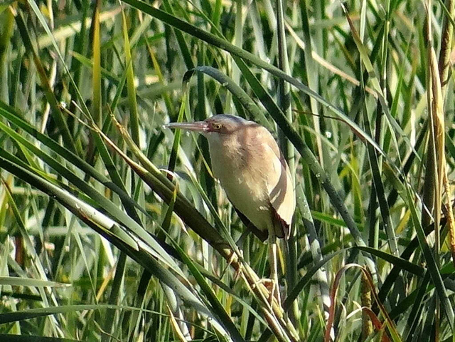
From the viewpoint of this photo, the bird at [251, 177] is 4.5 ft away.
